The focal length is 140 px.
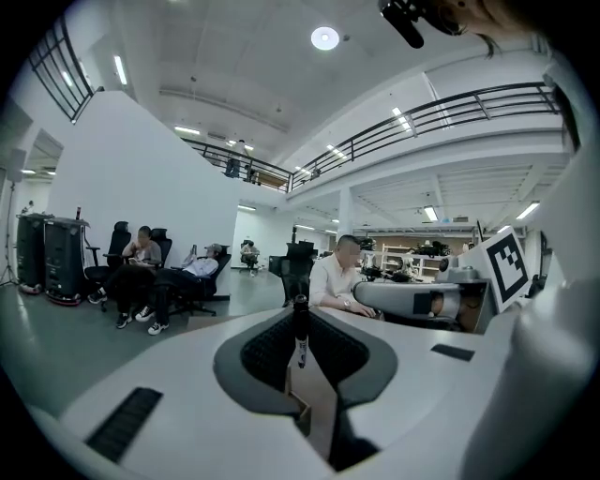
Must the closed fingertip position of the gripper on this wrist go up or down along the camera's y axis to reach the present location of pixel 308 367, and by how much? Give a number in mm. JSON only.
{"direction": "down", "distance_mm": 343}

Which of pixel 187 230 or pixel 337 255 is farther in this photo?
pixel 187 230

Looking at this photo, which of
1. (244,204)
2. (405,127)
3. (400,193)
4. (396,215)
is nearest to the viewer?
(405,127)

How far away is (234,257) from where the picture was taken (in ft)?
15.215

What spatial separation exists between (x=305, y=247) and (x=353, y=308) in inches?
36.00

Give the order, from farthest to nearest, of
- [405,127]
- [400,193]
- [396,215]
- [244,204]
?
[244,204], [396,215], [400,193], [405,127]

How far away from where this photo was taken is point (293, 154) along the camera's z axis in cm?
559.6

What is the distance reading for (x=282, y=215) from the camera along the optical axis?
231.07 inches

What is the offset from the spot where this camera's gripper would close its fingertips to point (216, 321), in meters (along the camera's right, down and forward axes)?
(-0.383, 0.310, 0.415)

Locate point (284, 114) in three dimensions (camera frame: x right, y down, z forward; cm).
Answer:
(-58.0, -452.2, 413.9)

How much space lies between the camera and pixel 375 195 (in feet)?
10.812

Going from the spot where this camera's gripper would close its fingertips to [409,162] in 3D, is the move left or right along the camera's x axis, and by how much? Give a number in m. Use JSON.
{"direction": "right", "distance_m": 1.581}

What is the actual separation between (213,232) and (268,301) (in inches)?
64.54

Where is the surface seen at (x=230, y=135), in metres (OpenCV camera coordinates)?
(-3.195, -4.740, 5.202)

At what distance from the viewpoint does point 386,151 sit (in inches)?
73.55

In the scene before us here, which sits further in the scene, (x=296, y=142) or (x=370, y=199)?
(x=296, y=142)

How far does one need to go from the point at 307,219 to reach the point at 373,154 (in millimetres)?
3797

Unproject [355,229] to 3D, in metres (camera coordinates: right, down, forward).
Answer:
(1.061, -0.200, 2.621)

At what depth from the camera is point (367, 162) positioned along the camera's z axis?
2163mm

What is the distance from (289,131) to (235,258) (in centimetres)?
543.8

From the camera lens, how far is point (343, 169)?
263.0 centimetres

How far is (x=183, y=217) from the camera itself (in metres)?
1.805

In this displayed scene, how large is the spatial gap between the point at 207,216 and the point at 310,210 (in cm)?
367.8

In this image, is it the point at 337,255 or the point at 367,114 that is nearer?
the point at 337,255

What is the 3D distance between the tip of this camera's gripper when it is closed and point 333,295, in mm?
1032

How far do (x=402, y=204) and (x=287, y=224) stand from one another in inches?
168.71

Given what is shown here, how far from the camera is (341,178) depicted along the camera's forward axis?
9.037 ft
